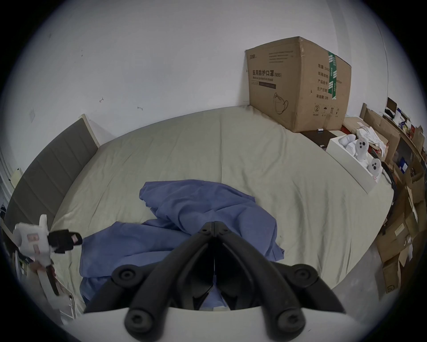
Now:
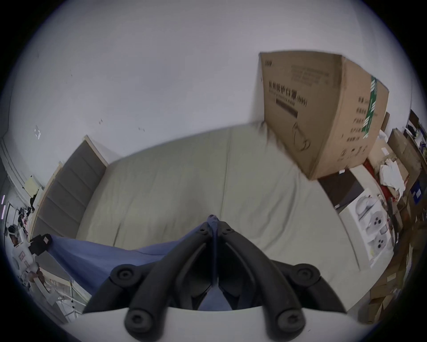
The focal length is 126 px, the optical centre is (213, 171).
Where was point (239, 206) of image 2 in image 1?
[236, 145]
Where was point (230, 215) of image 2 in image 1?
[230, 151]
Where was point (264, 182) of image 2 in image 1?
[254, 132]
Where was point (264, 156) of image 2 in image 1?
[252, 121]
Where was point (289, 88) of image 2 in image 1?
[267, 69]
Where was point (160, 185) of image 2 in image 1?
[158, 144]
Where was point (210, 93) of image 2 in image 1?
[205, 79]
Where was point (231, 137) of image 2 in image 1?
[222, 113]
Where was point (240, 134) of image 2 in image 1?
[229, 111]
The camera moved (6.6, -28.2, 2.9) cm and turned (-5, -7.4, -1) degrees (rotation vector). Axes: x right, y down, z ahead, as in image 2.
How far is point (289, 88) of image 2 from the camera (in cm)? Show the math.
In image 1: (267, 69)
Lens distortion: too large to triangulate
Depth by eye ≈ 43.2 cm
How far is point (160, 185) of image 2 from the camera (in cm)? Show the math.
In image 1: (158, 144)
Lens distortion: too large to triangulate
Depth by eye ≈ 61.6 cm
